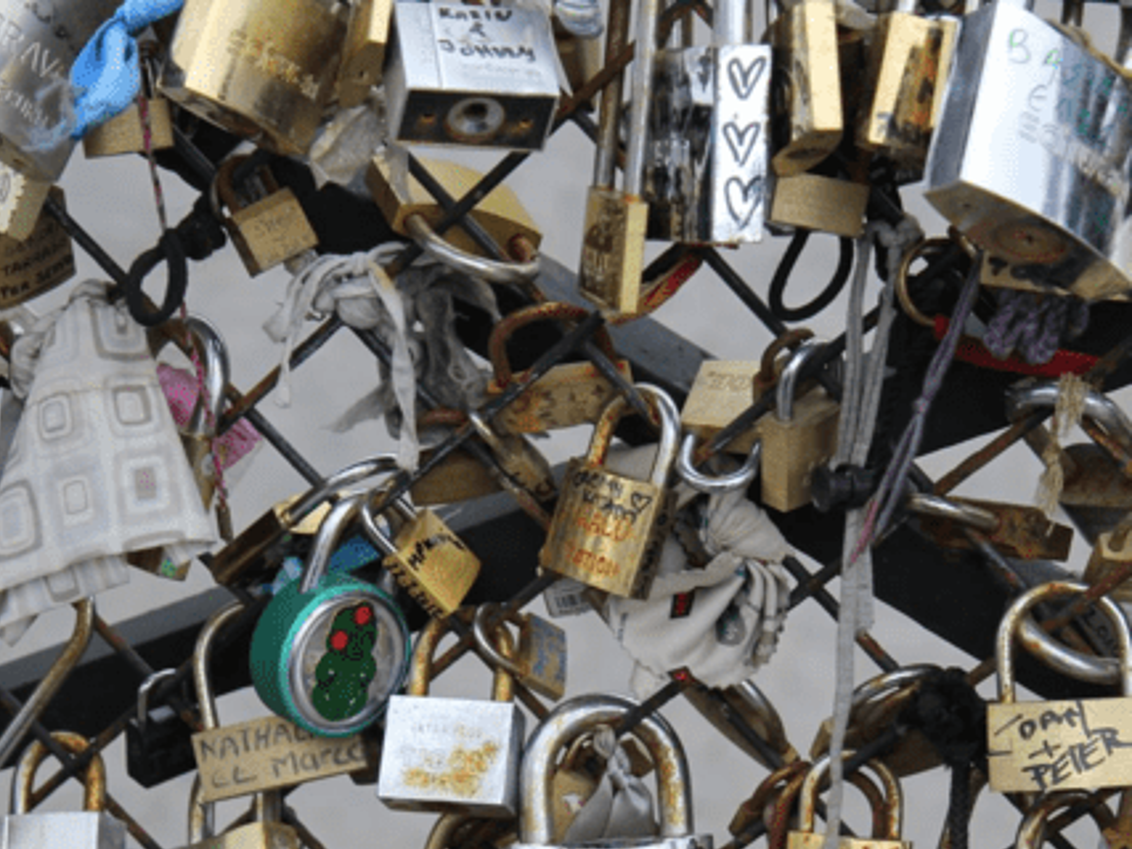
Side to side, the width of the padlock shackle located at (35, 762) is about 24 millimeters.
The z-distance from the camera to the padlock shackle located at (35, 762) is 1017 millimeters.
Side to side, the width of the green padlock located at (330, 643) is about 38 millimeters.
